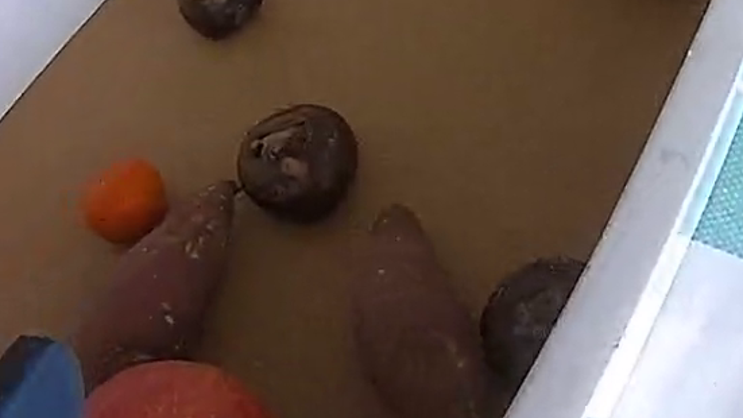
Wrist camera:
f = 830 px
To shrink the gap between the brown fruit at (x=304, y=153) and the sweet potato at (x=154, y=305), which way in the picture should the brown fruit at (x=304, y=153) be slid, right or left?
left
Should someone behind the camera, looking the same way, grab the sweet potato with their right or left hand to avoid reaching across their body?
left
